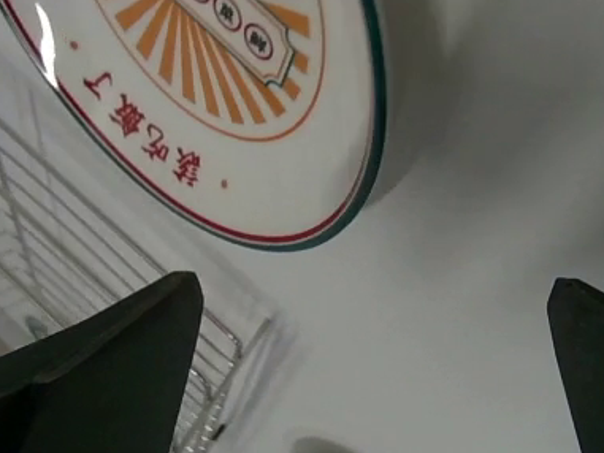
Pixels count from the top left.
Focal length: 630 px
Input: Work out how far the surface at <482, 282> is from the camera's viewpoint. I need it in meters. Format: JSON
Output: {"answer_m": 0.202}
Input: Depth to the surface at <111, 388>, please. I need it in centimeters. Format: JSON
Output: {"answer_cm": 10.6}
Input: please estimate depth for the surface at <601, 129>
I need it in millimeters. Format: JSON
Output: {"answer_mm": 139}
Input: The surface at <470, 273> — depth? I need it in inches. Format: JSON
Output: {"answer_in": 8.0}
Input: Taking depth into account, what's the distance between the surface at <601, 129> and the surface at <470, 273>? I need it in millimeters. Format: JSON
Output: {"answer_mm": 77}
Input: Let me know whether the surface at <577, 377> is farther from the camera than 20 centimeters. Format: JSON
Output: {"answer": false}
